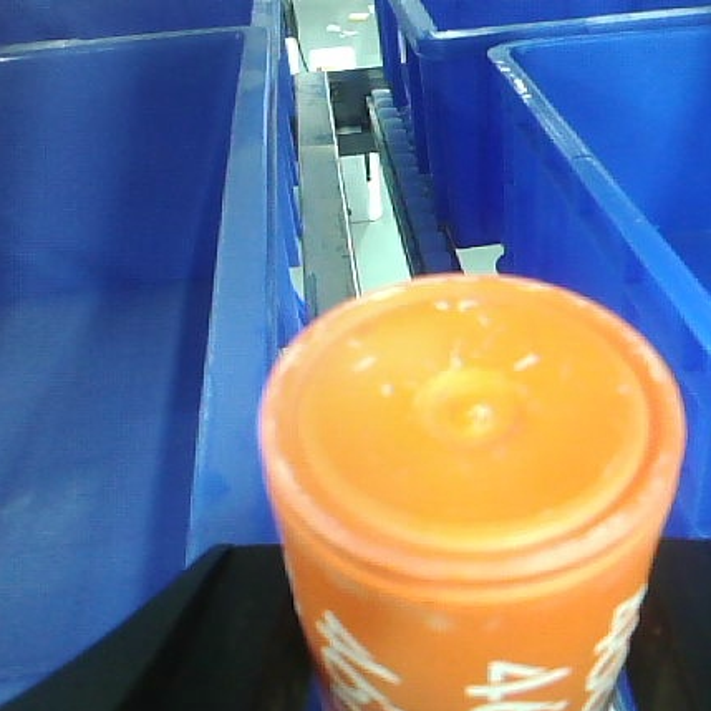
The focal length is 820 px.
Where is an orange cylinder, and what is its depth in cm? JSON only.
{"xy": [471, 435], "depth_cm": 8.6}
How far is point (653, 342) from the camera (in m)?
0.323
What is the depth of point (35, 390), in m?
0.497
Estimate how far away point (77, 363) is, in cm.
51.5
